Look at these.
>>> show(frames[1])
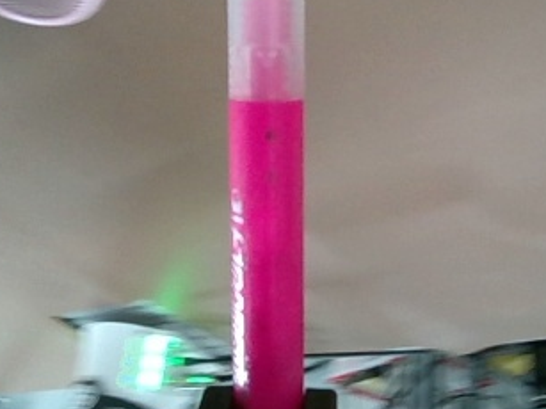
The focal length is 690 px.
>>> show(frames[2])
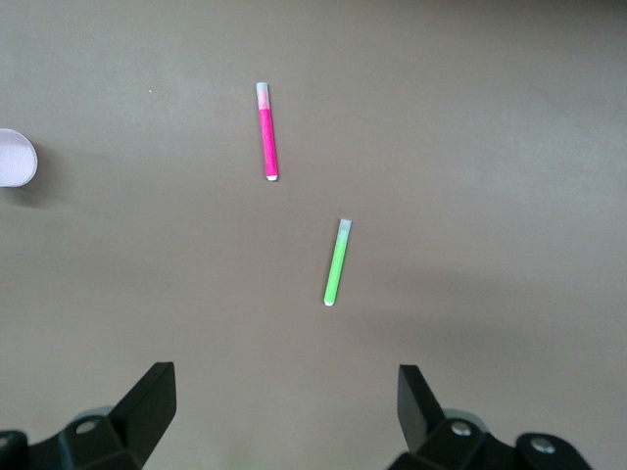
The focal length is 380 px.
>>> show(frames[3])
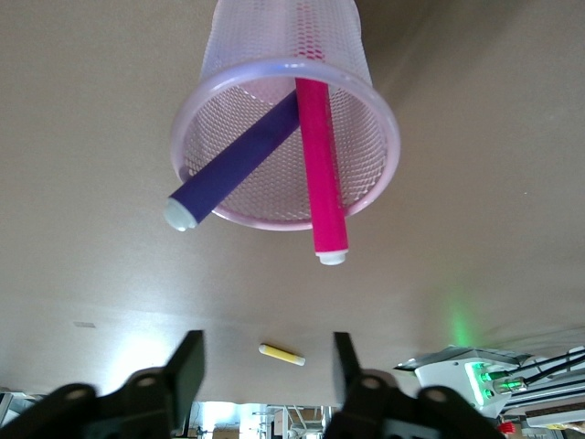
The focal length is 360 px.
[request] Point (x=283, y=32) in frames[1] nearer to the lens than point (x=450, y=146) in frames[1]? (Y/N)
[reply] Y.
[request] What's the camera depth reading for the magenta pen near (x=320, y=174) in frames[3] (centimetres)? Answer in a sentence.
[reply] The camera is 14.4 centimetres from the magenta pen near (x=320, y=174) in frames[3].
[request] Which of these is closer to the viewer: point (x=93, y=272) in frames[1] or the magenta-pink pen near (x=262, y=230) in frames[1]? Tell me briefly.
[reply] The magenta-pink pen near (x=262, y=230) in frames[1], I think.
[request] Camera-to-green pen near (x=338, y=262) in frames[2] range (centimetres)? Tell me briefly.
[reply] Roughly 55.9 centimetres from the viewpoint.
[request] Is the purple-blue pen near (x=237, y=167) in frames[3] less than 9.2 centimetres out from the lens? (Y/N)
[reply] N.
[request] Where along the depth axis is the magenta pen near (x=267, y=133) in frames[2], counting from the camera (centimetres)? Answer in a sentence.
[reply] Its depth is about 53.0 centimetres.
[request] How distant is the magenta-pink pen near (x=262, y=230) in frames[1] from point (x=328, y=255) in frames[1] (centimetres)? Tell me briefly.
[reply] Around 64.4 centimetres, point to point.
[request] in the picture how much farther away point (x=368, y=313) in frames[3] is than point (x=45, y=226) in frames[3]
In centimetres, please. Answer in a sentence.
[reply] The gap is 19.0 centimetres.
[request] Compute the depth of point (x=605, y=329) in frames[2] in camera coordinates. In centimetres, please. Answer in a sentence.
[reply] Point (x=605, y=329) in frames[2] sits about 58.2 centimetres away.
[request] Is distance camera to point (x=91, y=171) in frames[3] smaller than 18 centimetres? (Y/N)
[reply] N.
